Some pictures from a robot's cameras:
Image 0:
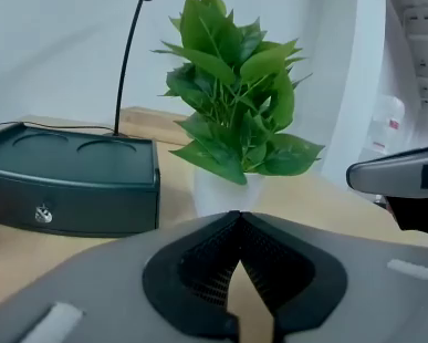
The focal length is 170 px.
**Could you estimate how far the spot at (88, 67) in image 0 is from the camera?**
44.7 centimetres

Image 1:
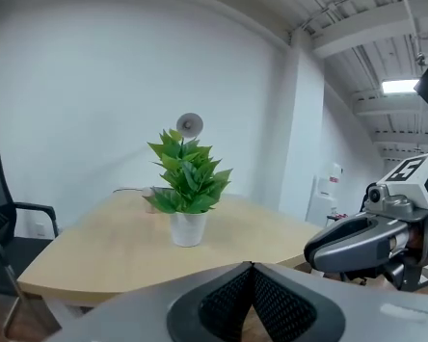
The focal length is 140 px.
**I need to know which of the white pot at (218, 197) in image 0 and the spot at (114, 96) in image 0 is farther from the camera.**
The spot at (114, 96) in image 0

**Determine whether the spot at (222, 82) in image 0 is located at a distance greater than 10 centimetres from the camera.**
Yes

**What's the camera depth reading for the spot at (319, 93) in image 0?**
74.0 centimetres

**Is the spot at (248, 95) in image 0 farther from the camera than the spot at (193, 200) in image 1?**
No

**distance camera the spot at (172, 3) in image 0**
42.3 centimetres

